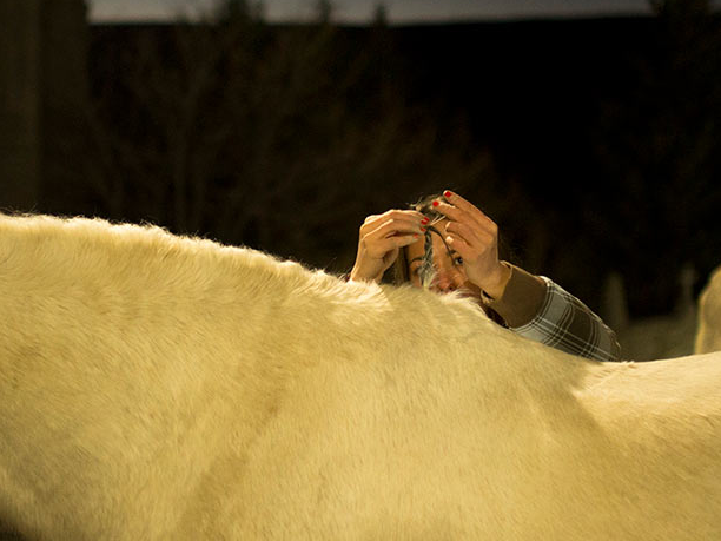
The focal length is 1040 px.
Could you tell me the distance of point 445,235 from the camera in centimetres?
245

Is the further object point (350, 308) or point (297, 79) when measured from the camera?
point (297, 79)

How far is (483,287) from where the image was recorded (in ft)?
8.10

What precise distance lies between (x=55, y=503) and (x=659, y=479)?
113cm

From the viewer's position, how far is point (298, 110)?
2253 cm

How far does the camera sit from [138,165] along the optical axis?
21.8 m

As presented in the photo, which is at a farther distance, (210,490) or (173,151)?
(173,151)

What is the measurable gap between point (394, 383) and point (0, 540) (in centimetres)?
111

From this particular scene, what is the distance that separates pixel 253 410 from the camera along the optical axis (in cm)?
192

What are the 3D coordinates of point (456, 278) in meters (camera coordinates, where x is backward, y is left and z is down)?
(-2.47, -0.23, 0.02)

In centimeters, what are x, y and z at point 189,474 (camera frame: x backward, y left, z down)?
(-191, 32, 37)

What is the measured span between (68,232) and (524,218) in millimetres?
25051

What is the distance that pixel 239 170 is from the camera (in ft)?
73.2

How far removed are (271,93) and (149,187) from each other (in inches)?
130

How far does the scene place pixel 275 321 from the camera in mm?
1991

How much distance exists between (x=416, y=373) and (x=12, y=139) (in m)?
17.8

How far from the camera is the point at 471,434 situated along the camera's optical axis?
6.37ft

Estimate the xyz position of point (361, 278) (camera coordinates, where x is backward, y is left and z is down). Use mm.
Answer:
(-2364, 0, 18)

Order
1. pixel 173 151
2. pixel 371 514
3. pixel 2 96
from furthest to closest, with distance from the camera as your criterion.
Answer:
pixel 173 151 > pixel 2 96 > pixel 371 514

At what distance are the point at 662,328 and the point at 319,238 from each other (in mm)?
7211

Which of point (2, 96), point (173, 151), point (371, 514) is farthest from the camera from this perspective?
point (173, 151)

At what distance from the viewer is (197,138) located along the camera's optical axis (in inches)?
873

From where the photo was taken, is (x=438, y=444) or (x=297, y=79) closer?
(x=438, y=444)
